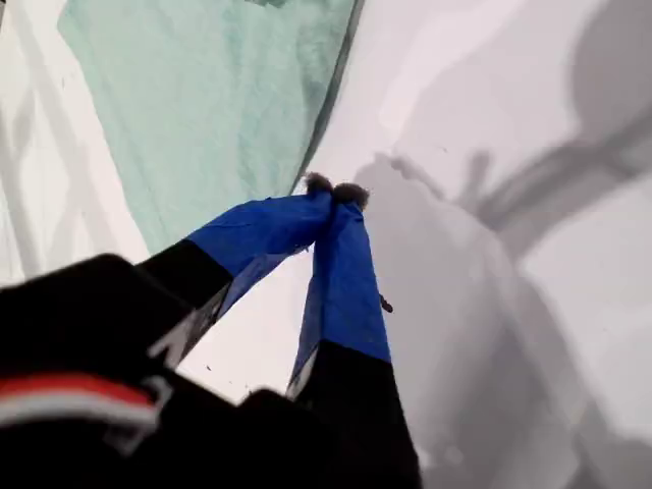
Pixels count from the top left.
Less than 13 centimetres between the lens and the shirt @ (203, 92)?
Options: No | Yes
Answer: No
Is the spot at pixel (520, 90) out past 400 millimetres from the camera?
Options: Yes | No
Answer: No
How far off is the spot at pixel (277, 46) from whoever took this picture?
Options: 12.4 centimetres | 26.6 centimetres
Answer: 26.6 centimetres
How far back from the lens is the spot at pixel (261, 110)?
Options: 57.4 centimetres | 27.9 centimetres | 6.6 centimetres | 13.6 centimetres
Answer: 27.9 centimetres
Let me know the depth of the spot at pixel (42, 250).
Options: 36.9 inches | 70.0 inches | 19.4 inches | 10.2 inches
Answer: 19.4 inches
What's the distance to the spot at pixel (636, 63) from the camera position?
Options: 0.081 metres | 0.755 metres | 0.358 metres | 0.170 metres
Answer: 0.170 metres
